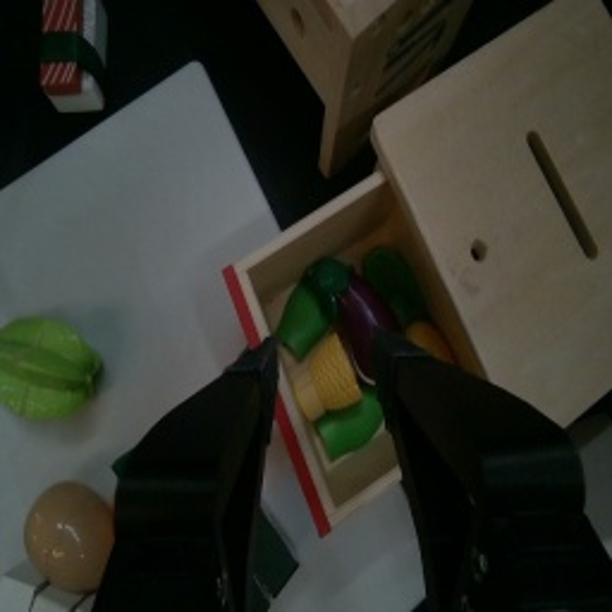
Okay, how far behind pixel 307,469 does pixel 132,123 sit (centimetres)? 12.5
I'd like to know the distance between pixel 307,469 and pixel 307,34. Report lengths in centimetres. 19.5
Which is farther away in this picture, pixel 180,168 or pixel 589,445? pixel 180,168
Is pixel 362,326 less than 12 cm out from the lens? No.
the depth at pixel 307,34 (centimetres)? 23.4
